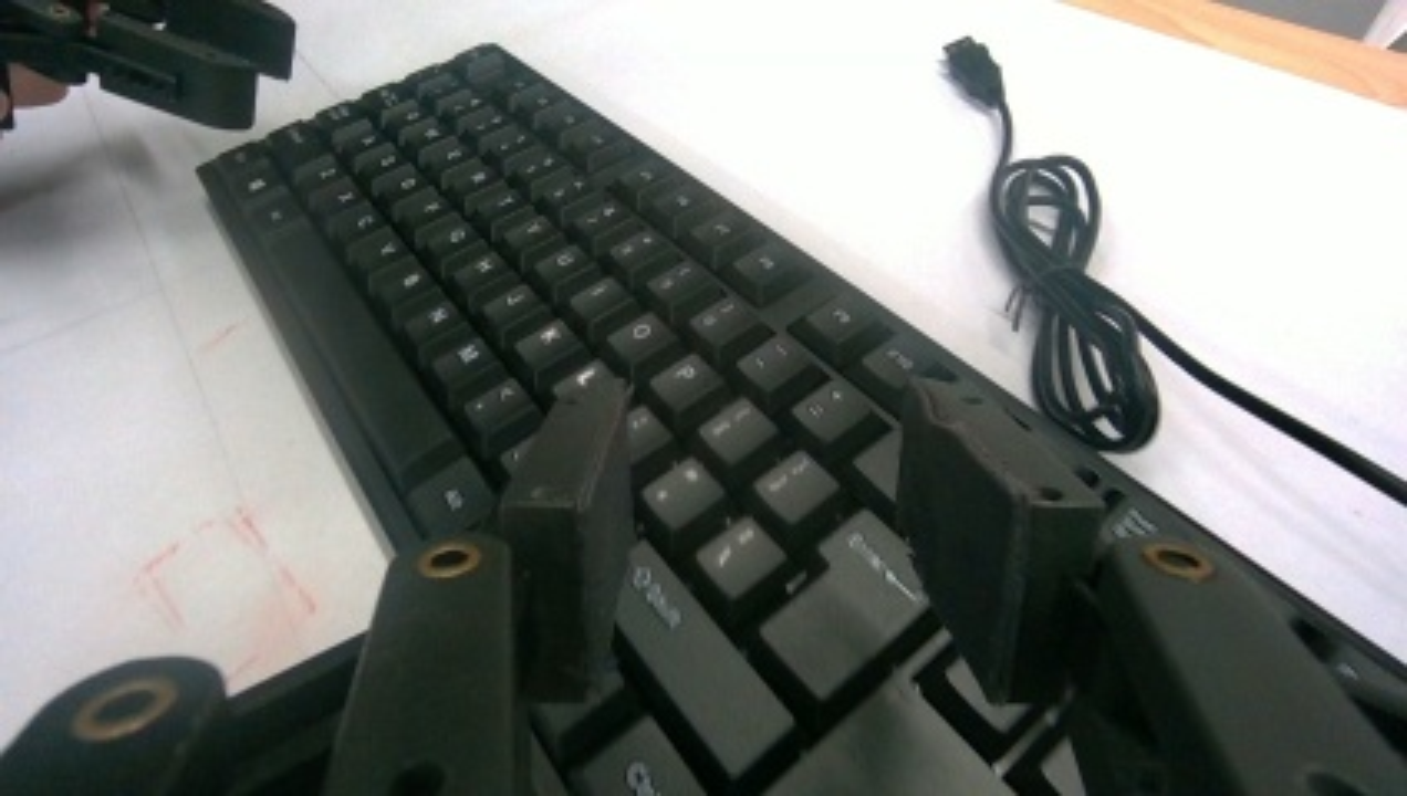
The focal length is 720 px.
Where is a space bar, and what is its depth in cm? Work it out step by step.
Position in the image: (403, 422)
Edges: (334, 372), (387, 337)
Apparent span = sqrt((387 - 334)^2 + (372 - 337)^2) = 64 px
Actual span ≈ 1.6 cm
Depth = focal length * actual span / apparent span = 720 * 1.6 / 64 = 18.0 cm
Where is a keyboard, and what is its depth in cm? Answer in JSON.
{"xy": [489, 257], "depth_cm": 20.6}
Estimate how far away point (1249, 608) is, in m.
0.060
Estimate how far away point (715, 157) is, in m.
0.269
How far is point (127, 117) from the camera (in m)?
0.321
